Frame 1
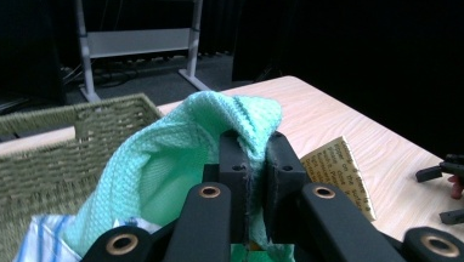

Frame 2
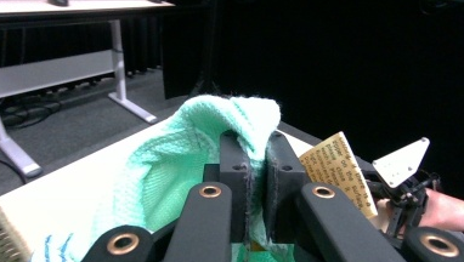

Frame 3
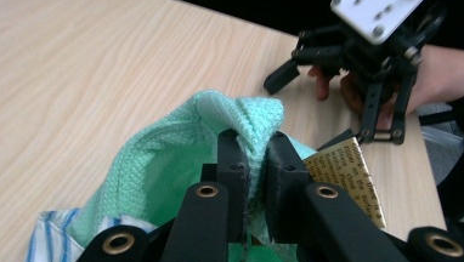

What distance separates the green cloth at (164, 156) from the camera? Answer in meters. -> 0.14m
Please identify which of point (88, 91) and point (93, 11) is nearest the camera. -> Point (88, 91)
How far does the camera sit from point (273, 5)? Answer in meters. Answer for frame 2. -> 1.29m
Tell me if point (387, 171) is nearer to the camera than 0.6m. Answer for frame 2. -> Yes
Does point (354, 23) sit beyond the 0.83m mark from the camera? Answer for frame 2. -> Yes
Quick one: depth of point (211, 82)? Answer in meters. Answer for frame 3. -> 0.30m
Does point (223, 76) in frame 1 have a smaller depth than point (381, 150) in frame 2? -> No
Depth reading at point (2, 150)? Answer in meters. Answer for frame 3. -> 0.20m
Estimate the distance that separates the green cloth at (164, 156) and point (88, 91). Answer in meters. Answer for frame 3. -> 0.16m
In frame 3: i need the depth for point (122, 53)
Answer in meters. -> 0.30m
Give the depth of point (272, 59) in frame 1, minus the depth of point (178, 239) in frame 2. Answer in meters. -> 1.69m
